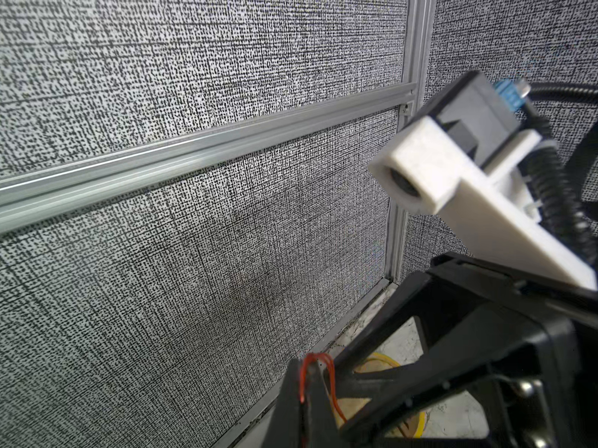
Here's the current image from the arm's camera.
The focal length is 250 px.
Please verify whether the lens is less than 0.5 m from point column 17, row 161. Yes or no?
Yes
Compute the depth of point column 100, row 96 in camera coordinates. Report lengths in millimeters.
I'd say 221 mm.
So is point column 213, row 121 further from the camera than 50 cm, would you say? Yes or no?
No
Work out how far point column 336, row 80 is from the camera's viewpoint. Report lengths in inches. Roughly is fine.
It's about 16 in away.
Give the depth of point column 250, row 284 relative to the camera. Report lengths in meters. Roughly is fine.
It's roughly 0.42 m from the lens.
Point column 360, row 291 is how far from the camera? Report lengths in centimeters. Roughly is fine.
Around 68 cm.
